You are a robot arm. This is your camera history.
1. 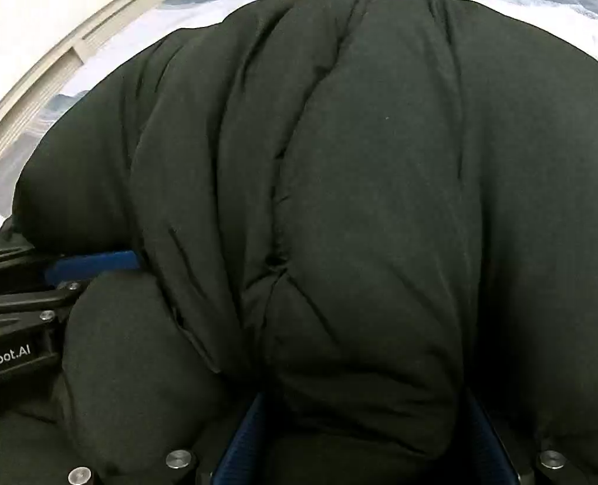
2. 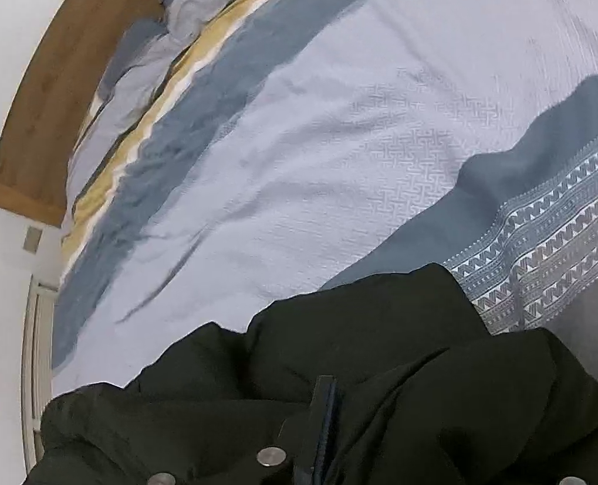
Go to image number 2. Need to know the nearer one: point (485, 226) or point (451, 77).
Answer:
point (485, 226)
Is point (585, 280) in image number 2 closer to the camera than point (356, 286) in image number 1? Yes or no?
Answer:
No
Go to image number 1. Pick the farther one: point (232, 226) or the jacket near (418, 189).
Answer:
point (232, 226)
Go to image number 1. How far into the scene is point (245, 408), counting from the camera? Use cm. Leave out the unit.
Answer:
9.7
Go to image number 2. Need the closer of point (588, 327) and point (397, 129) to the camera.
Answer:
point (588, 327)
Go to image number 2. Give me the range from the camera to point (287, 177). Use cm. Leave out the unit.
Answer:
33.2
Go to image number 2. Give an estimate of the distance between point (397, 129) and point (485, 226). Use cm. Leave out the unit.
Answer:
11.1
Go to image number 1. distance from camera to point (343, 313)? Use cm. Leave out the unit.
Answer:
9.0
